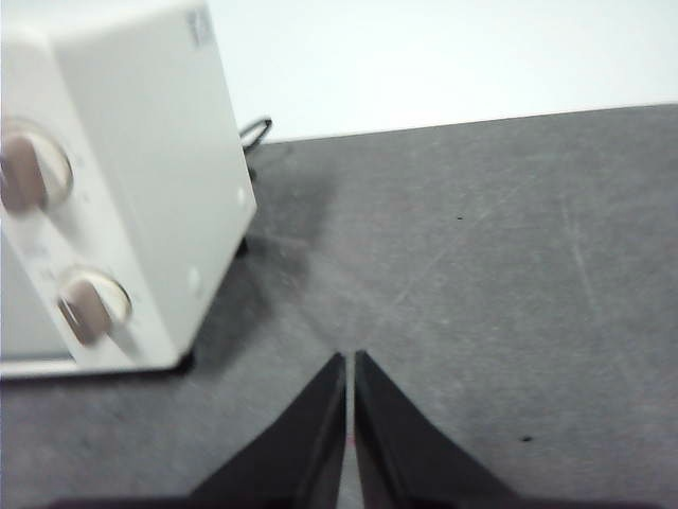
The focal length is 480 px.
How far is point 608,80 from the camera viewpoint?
64.3cm

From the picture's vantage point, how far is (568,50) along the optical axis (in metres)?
0.626

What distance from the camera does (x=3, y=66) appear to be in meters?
0.192

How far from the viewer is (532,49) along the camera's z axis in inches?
24.71

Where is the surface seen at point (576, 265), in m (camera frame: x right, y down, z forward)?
(0.174, 0.009, 0.365)

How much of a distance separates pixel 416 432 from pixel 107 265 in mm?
212

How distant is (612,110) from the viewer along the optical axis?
67.1 centimetres

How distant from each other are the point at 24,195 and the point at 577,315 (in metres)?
0.318

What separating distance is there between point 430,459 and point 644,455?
212 mm

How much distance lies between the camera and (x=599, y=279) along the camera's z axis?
34.7 centimetres

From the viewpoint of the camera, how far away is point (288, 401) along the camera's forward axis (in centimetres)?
28.4

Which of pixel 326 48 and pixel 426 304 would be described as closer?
pixel 426 304

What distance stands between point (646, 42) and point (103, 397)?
720 millimetres

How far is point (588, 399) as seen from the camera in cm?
26.0

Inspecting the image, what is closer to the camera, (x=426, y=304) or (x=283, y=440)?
(x=283, y=440)

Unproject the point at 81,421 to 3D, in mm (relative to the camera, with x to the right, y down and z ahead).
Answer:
(-160, 101, 289)

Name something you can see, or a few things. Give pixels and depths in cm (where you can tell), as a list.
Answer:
- oven (107, 180): 22.0 cm
- black cable (265, 124)

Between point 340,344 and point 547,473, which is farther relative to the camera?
point 340,344
